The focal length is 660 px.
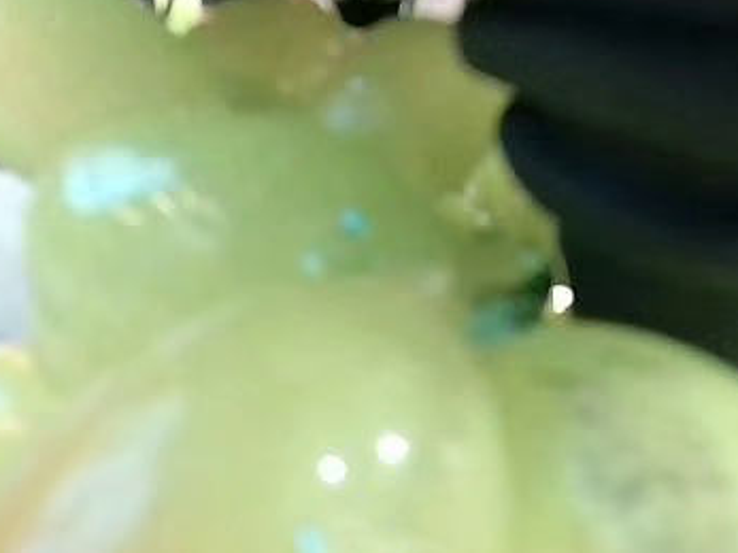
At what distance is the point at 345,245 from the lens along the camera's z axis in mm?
73

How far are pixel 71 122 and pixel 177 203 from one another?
1.9 cm

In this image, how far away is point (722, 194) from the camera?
5.5 cm

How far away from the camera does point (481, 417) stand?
0.209 feet

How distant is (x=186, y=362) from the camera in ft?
0.20

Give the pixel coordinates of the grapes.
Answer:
[249,451]

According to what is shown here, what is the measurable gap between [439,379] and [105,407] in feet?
0.10

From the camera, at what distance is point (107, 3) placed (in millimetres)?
81

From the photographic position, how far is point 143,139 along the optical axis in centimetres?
7.3

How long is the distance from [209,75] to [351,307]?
0.04 m

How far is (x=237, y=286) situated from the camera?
0.224 feet

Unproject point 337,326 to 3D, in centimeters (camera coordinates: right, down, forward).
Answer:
(-0.3, 0.5, 6.4)

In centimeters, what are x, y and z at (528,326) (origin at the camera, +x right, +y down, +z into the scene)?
(1.7, 0.5, 7.3)

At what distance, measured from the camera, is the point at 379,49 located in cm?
9.0

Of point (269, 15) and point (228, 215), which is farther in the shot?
point (269, 15)
